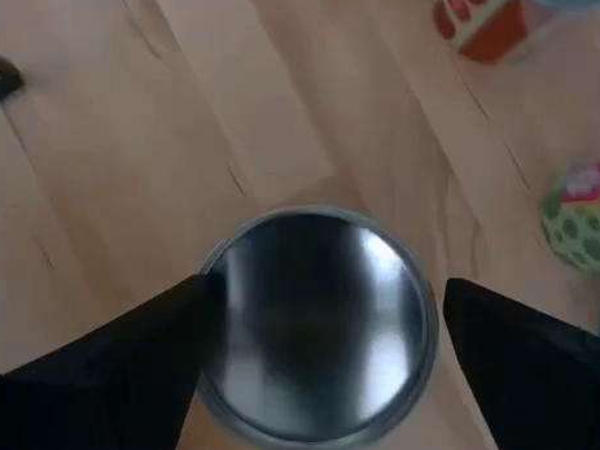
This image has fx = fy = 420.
the depth at the silver-topped can located at (319, 327)? Use cm. Round it. Answer in a sentence.
The camera sees the silver-topped can located at (319, 327) at a depth of 11 cm.

Camera distance of pixel (494, 300)? Use cm. Round it. Answer in a sentence.
The estimated depth of pixel (494, 300) from the camera is 9 cm.

From the camera, how far is pixel (294, 278)? Use cm. Round it. Answer in a sentence.
The estimated depth of pixel (294, 278) from the camera is 11 cm.

I'm trying to tell which is farther from the camera, pixel (388, 82) or pixel (331, 363). Answer in a sentence.
When pixel (388, 82) and pixel (331, 363) are compared by camera distance, the farther is pixel (388, 82).

Depth of pixel (377, 130) from the viewer? Use cm. Round it. Answer in a sentence.
The camera's distance to pixel (377, 130) comes out to 21 cm.

If I'm looking through this camera, how far away is pixel (237, 108)? Use cm. Round it. Answer in a sentence.
From the lens, pixel (237, 108) is about 20 cm away.

What's the depth to pixel (524, 158)? Use cm. Round it. Answer in a sentence.
The photo places pixel (524, 158) at a depth of 21 cm.

